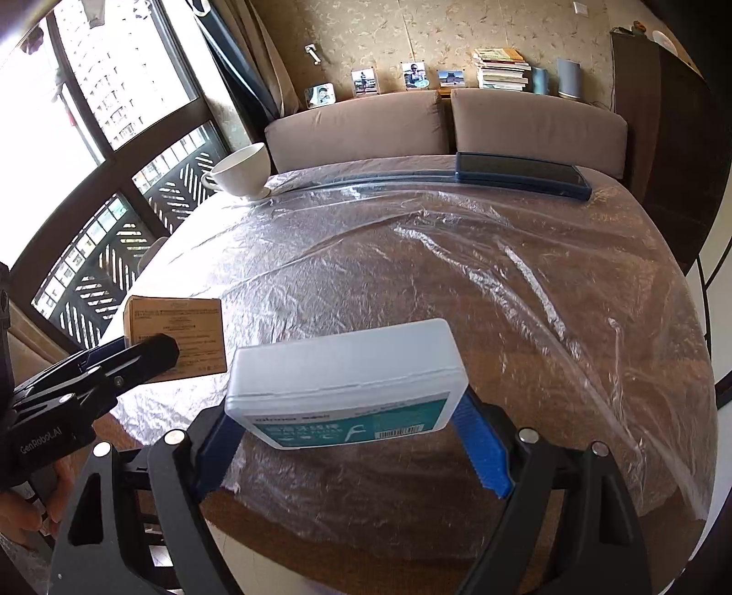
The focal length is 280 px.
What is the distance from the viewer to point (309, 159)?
1.354 meters

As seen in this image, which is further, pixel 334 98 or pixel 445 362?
pixel 334 98

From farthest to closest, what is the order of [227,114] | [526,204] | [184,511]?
[227,114], [526,204], [184,511]

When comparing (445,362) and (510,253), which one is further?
(510,253)

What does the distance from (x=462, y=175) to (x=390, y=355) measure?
0.251 m

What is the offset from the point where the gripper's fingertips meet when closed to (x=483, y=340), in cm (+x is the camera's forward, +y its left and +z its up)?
(3.2, -8.0, 1.7)

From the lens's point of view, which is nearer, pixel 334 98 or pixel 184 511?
pixel 184 511

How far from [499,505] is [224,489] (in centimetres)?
16.4

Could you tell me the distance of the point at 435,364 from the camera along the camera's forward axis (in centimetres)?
8.2

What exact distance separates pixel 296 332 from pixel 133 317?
117mm

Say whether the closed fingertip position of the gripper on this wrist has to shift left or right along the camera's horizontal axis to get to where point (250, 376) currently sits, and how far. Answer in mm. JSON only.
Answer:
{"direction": "left", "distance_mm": 36}

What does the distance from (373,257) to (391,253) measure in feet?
0.051

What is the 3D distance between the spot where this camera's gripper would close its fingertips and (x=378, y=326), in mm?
67

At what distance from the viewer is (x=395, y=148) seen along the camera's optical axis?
1189mm

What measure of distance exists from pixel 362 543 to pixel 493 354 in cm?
13.1

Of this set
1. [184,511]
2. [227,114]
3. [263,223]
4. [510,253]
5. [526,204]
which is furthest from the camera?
[227,114]

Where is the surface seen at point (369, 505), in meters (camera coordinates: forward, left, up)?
(0.122, -0.009, -0.103)

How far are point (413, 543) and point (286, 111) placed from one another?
172.0cm

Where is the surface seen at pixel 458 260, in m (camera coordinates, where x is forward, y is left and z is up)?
(0.205, -0.082, 0.037)

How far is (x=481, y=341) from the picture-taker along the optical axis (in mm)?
161

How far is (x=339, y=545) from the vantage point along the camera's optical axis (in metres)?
0.111

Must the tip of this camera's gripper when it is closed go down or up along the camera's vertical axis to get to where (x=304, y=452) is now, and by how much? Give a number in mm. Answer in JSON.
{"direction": "down", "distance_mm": 48}

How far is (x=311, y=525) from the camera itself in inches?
4.76

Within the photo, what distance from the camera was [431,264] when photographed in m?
0.209

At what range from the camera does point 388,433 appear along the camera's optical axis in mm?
104

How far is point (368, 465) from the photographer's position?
0.136m

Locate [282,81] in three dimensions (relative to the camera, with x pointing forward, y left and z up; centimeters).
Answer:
(108.6, 37.1, 119.7)
